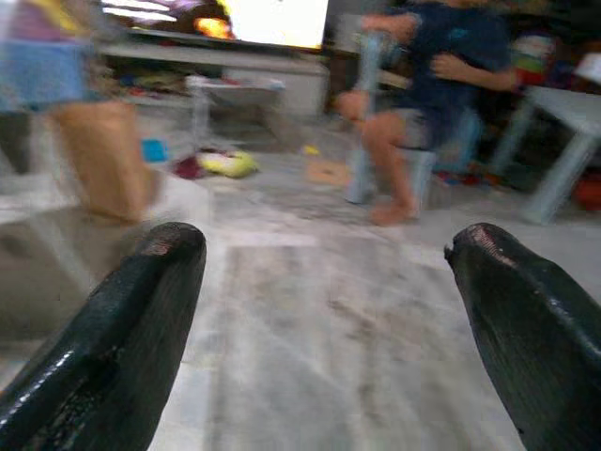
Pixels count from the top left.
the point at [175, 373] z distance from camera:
8.5 cm.
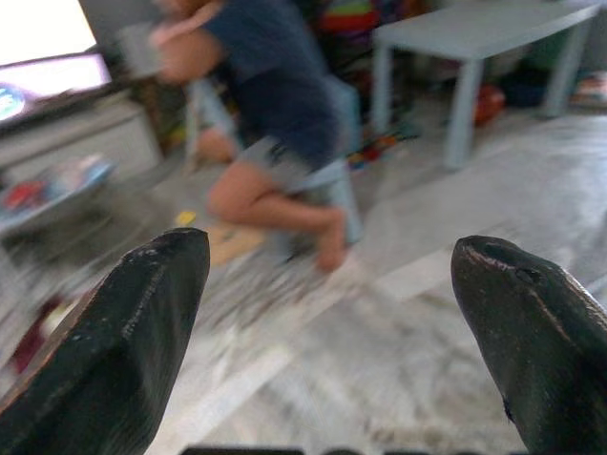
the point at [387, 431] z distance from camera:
81.9 cm.
